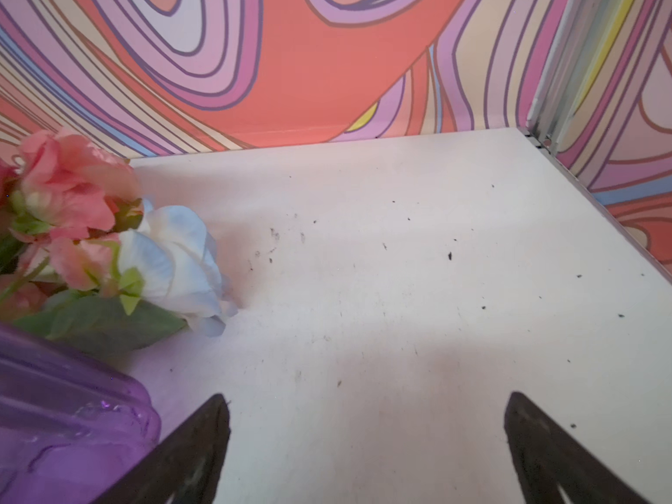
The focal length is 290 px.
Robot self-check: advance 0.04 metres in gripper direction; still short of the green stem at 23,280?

Yes.

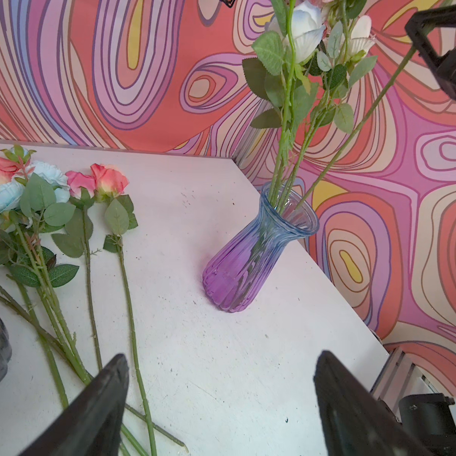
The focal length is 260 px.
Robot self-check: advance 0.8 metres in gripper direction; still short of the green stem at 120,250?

No.

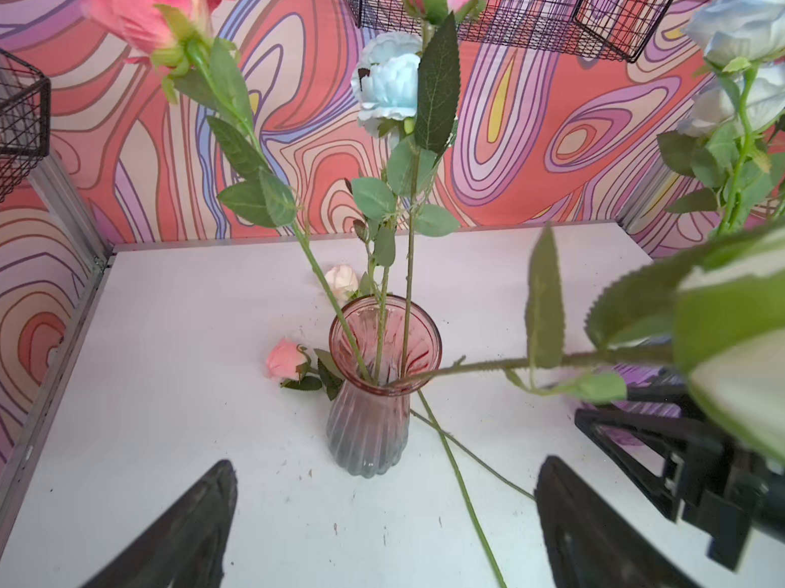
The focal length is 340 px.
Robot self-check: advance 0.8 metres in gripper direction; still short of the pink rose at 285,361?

No.

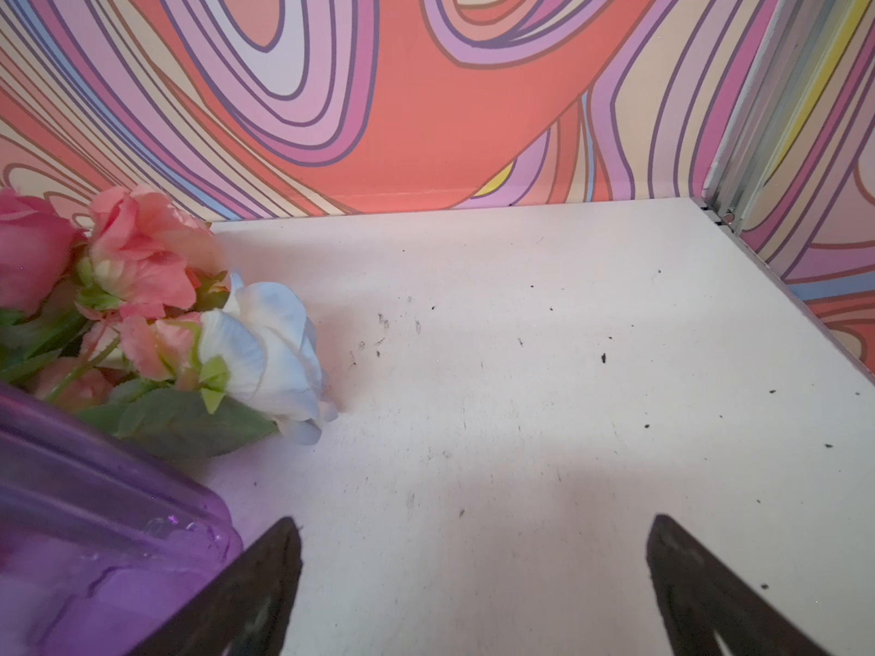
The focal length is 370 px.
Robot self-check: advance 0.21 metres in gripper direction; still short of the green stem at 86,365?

No.

